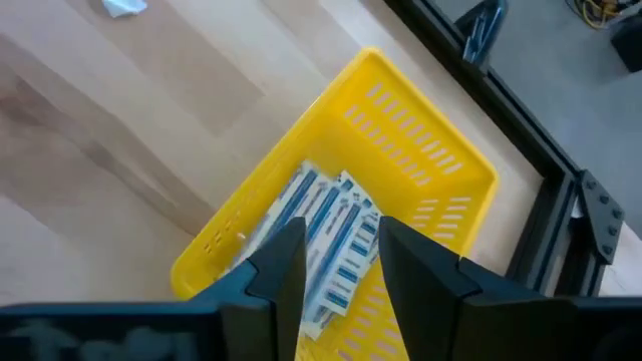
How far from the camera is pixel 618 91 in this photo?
2077 mm

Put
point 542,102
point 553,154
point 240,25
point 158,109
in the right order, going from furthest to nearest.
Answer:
point 542,102 → point 553,154 → point 240,25 → point 158,109

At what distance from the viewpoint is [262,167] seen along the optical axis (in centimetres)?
13.8

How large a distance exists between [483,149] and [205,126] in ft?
0.728

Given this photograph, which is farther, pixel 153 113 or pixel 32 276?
pixel 153 113

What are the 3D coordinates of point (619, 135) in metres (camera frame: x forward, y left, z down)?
(1.978, -1.833, -0.258)

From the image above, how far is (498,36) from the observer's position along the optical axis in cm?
25.9

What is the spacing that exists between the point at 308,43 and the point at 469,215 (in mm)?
155

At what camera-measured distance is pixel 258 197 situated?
0.186m

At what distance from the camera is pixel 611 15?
7.152ft

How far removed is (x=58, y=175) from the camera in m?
0.157

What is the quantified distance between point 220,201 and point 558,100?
7.189 ft

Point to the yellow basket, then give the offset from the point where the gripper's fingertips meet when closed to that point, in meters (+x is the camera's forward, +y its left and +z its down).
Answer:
(440, 171), offset (0.103, -0.068, -0.023)

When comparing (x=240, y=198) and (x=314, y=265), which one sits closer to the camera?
(x=240, y=198)

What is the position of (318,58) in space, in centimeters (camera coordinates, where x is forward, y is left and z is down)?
(23.0, 0.1, -8.4)

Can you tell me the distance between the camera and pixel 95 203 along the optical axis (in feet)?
0.527

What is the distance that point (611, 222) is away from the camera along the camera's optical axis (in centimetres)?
28.7

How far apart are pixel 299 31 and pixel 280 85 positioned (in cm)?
4.6
